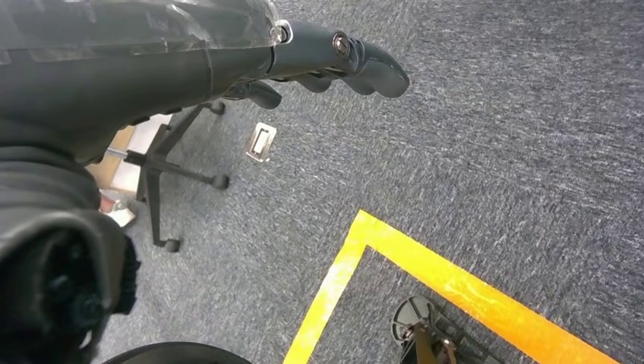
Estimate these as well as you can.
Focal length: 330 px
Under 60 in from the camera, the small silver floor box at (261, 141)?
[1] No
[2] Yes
2
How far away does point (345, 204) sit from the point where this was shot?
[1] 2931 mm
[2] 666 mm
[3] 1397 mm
2
